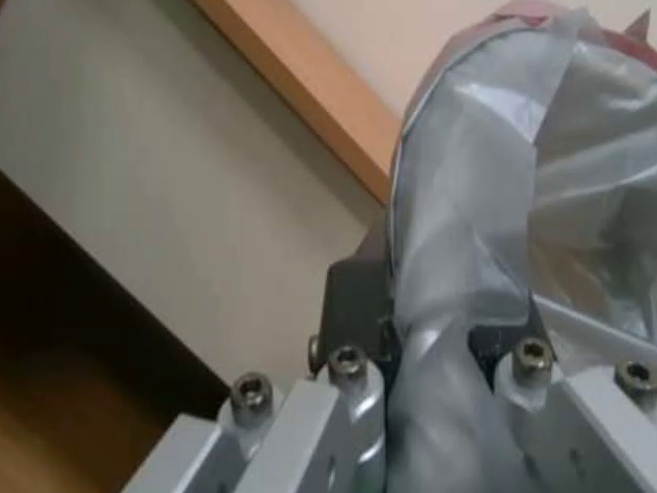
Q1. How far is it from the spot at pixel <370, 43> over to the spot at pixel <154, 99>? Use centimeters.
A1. about 33.4cm

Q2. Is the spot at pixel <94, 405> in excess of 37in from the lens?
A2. no

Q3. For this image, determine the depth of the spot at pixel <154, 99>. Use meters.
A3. about 0.330m

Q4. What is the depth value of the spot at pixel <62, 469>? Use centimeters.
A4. about 52.6cm

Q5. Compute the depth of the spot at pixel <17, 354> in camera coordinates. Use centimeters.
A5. about 56.6cm

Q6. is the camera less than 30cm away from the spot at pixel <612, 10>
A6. no

